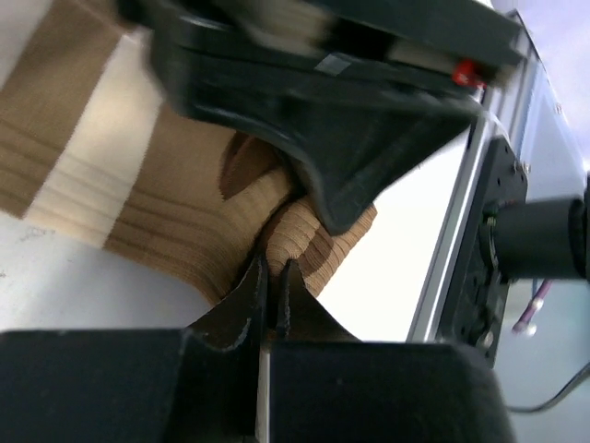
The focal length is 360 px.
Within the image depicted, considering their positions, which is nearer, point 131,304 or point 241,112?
point 241,112

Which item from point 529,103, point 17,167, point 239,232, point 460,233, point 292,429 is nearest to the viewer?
point 292,429

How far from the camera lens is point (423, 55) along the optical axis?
8.3cm

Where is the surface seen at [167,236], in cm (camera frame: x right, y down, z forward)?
(-4.6, 0.5, 13.1)

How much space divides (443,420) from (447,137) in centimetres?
10.6

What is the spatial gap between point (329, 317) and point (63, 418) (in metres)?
0.07

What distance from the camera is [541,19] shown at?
1.340 ft

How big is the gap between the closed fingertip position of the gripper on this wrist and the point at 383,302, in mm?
96

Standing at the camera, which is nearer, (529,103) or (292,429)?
(292,429)

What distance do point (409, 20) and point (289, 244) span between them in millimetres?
91

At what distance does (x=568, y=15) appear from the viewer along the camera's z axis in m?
0.39

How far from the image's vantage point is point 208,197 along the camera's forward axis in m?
0.14

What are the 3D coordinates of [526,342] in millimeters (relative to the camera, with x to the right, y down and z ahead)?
(223, 114, 341)

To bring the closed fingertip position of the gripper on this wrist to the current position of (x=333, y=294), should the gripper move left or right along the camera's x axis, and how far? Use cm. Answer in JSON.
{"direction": "right", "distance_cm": 2.7}

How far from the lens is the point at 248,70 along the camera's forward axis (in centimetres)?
6.0

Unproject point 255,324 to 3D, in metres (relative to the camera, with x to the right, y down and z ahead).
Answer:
(-0.009, 0.023, 0.083)

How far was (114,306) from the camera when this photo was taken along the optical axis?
0.13 metres

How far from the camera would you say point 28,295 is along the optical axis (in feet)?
0.37

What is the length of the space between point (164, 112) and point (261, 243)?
0.06m

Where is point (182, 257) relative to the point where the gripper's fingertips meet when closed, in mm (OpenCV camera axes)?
(-35, -6, -18)

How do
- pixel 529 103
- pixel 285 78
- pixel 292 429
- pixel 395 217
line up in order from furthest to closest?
pixel 529 103 → pixel 395 217 → pixel 285 78 → pixel 292 429

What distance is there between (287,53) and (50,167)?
0.316 ft

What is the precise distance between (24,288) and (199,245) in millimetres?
56

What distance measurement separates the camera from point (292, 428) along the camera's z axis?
0.03m

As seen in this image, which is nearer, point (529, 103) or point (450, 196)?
point (450, 196)

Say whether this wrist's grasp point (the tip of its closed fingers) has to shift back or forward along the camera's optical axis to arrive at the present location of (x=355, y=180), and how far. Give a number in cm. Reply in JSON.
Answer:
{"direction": "back", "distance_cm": 2.4}

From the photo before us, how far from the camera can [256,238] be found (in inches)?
5.73
